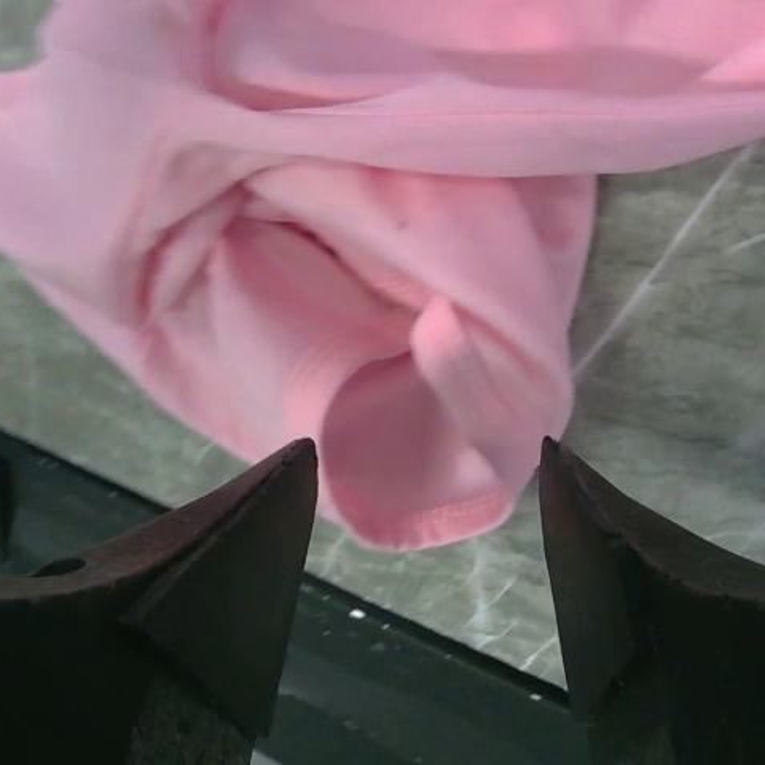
- Advance the TCP 3.3 cm along its approach direction: would it remain short of the pink cloth @ (203, 179)?
= yes
- Sideways, where's the pink cloth @ (203, 179) compared to the fingertips, in centimeters?
= 5.5 to the left
